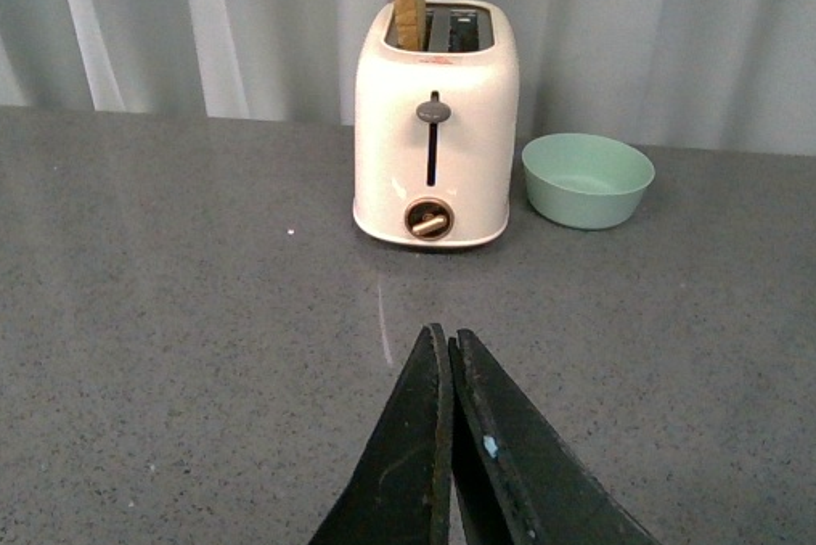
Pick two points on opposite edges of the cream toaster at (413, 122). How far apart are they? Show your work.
Physical span ≈ 12.1 cm
Opposite edges: (355, 121), (514, 124)
Span in the image = √((514 − 355)² + (124 − 121)²) = 159 px
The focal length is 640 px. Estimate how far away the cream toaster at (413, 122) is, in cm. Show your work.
Depth = focal length × physical span / span in the image = 640 × 12.1 / 159 = 48.7 cm
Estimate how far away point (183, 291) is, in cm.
50.2
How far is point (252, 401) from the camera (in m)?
0.41
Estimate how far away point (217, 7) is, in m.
0.70
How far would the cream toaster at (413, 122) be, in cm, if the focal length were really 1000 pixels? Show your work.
Depth = focal length × physical span / span in the image = 1000 × 12.1 / 159 = 76.1 cm
